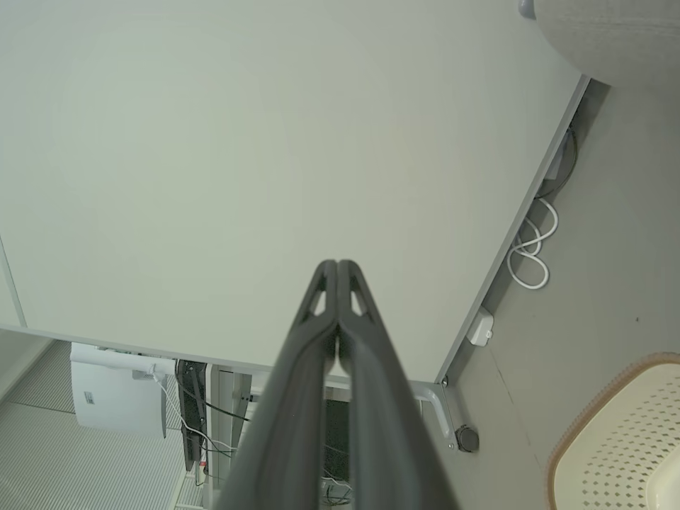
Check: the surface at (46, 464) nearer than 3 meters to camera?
Yes

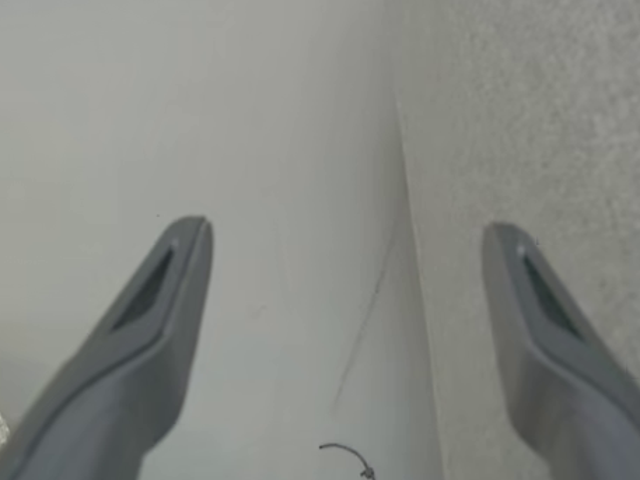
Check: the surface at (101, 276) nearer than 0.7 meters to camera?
Yes

